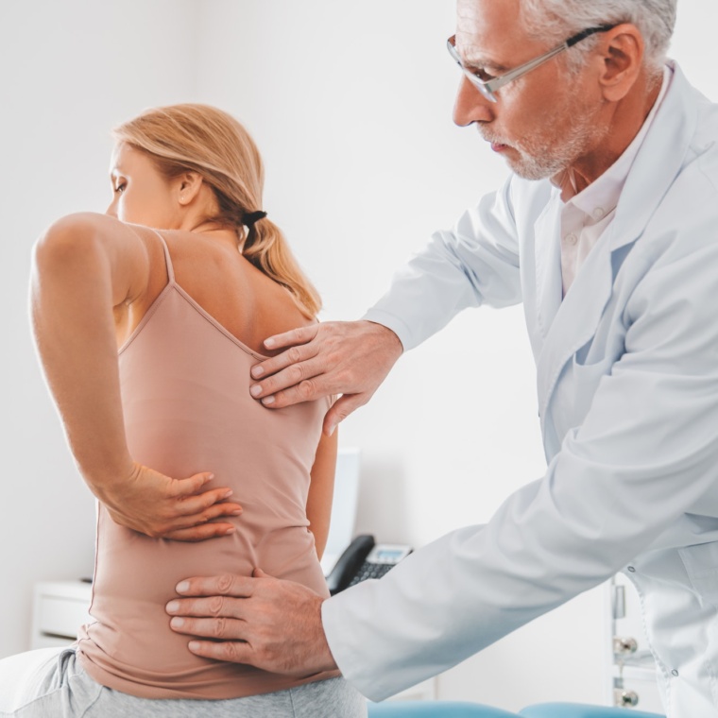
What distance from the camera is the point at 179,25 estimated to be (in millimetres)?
3500

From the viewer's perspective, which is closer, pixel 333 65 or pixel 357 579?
pixel 357 579

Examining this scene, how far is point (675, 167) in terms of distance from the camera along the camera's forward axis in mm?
1071

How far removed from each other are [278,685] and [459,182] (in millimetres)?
2084

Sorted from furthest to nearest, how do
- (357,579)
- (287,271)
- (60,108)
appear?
1. (60,108)
2. (357,579)
3. (287,271)

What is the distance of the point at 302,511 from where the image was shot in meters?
1.09

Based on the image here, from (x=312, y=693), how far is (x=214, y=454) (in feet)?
0.93

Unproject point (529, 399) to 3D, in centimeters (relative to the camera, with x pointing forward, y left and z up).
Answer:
(256, -49, -12)

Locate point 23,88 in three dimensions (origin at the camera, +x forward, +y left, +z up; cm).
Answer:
(284, 108, 87)

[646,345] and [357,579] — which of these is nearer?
[646,345]

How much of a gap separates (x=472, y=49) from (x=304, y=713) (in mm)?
801

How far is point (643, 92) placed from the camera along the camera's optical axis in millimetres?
1133

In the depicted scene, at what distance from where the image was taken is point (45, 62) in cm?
293

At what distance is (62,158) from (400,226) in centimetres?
115

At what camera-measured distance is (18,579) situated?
2.77m

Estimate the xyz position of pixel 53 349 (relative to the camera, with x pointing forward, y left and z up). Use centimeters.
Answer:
(86, 30, 1)

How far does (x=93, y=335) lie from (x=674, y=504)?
2.06 ft

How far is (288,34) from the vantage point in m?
3.30

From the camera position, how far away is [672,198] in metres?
1.04

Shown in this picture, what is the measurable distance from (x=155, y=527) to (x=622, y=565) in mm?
505

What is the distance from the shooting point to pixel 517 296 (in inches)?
63.5

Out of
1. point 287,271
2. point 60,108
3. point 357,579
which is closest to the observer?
point 287,271

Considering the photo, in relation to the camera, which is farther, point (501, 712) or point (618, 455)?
point (501, 712)
